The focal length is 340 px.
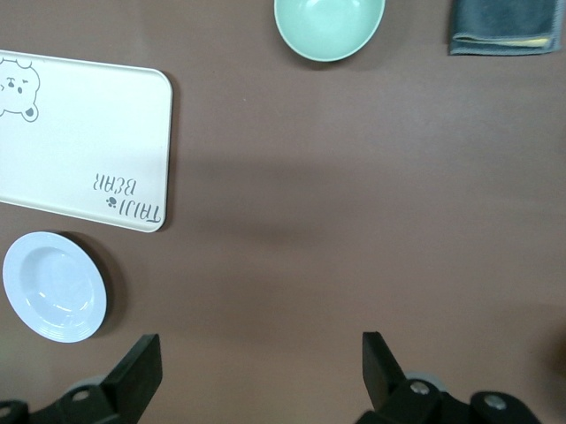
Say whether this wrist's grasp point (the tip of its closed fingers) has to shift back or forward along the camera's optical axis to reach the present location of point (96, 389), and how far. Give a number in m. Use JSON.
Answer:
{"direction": "back", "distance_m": 0.058}

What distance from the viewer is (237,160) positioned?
53.5 centimetres

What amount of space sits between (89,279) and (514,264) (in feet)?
2.27

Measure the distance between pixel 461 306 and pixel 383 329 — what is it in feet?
0.40

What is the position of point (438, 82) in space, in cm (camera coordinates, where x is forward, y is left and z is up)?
(45.5, -20.5, 17.5)

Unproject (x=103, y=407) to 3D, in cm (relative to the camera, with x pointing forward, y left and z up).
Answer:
(9.6, 5.2, -5.5)

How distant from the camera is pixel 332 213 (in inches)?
20.56

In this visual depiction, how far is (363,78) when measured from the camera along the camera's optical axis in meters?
0.47

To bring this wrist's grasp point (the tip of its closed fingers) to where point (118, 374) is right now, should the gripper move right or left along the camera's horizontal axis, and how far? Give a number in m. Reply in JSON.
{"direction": "left", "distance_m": 0.046}

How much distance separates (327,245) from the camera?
0.53m

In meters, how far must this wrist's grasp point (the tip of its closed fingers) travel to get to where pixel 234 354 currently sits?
0.50

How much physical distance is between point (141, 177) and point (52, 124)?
0.612 feet

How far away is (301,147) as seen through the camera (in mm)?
510

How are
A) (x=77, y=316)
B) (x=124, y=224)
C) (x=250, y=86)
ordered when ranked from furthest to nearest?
(x=77, y=316)
(x=124, y=224)
(x=250, y=86)

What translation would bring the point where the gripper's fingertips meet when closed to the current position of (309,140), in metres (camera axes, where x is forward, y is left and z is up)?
(0.342, -0.047, 0.167)

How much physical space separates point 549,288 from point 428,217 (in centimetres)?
19.6

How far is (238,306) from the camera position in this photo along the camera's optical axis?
0.59 meters

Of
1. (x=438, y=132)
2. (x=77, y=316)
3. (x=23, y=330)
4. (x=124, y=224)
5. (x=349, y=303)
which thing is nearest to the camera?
(x=438, y=132)

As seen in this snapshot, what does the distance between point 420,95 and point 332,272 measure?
0.29m

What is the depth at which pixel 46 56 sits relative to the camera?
55.8 cm

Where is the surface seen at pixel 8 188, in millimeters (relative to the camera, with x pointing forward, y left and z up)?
(632, 516, 46)

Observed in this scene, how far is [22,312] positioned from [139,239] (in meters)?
0.30

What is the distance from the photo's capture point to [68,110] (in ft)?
1.88

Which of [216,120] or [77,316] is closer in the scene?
[216,120]

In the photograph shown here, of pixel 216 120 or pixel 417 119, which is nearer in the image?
pixel 417 119

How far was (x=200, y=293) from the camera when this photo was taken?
601 mm

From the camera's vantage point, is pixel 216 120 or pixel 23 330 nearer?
pixel 216 120
